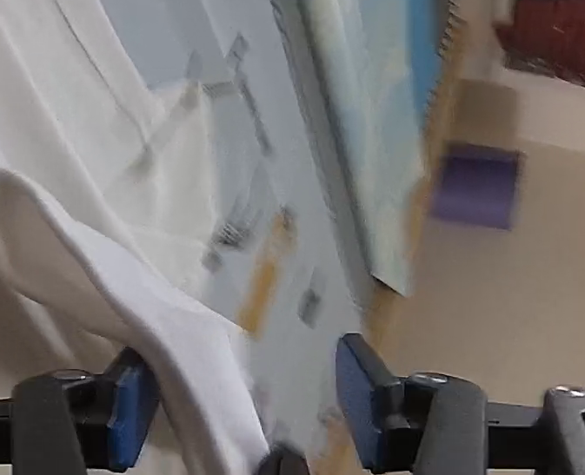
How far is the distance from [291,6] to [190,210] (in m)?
0.20

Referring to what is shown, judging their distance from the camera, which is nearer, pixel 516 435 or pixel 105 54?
pixel 516 435

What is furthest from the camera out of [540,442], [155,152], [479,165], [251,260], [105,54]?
[479,165]

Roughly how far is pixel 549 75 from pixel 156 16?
1.37 metres

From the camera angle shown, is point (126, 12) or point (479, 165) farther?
point (479, 165)

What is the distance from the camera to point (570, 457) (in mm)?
76

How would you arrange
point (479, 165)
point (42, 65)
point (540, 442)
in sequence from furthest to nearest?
point (479, 165), point (42, 65), point (540, 442)

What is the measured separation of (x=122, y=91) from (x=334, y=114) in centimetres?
37.6

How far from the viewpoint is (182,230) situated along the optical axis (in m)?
0.39

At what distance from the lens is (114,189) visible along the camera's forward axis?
313 mm

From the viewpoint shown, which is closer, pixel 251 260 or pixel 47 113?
pixel 47 113

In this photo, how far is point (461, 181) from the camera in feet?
4.88

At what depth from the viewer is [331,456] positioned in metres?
1.05

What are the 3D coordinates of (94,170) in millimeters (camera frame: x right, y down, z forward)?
(-93, -31, 292)

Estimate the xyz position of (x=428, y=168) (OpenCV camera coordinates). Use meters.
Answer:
(0.270, -0.135, 1.257)

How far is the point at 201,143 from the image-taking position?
393 mm

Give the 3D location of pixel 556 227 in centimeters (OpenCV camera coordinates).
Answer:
(67.6, -1.7, 156.1)

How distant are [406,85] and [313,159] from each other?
41.0 centimetres

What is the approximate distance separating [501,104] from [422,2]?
649 mm

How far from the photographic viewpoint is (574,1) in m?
1.39

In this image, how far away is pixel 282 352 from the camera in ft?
2.18

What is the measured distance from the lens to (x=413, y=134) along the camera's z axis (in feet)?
3.53

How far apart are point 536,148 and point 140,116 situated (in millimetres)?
1570
